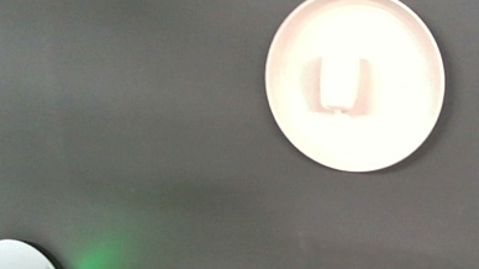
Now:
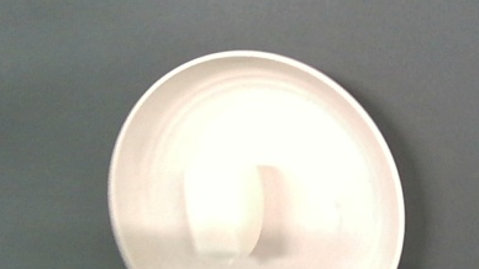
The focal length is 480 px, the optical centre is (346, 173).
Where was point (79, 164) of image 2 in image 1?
[238, 47]
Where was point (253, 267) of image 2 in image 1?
[345, 120]
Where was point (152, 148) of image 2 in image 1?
[294, 41]
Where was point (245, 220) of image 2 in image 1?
[353, 88]
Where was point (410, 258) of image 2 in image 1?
[440, 123]
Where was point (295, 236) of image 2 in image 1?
[374, 103]
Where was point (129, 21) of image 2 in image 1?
out of view
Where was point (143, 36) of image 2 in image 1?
out of view
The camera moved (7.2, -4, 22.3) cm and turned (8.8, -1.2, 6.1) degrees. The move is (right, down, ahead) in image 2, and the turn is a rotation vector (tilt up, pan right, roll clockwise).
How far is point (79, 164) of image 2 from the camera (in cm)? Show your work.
Same point in image 1: (238, 47)
Lens distortion: small
Without the rotation = (238, 47) rotated by (-8.8, 1.2, -6.1) degrees = (243, 135)
Shift in x = 243 - 79 = 164 px
Pixels from centre = 243 - 346 = -103 px
Depth = (focal length * move right - pixels from centre * move ahead) / shift = (480 * 7.2 - (-103) * 22.3) / 164 = (3456 - (-2296.9)) / 164 = 5752.9 / 164 = 35.1 cm
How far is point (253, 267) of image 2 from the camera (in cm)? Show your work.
Same point in image 1: (345, 120)
Lens distortion: small
Without the rotation = (345, 120) rotated by (-8.8, 1.2, -6.1) degrees = (353, 194)
Shift in x = 353 - 253 = 100 px
Pixels from centre = 353 - 346 = 7 px
Depth = (focal length * move right - pixels from centre * move ahead) / shift = (480 * 7.2 - 7 * 22.3) / 100 = (3456 - 156.1) / 100 = 3299.9 / 100 = 33.0 cm
